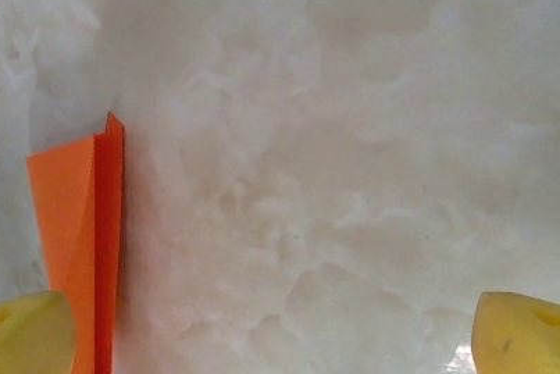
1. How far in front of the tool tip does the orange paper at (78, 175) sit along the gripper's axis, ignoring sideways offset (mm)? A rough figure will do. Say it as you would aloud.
one hundred thirteen millimetres
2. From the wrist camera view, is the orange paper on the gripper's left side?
yep
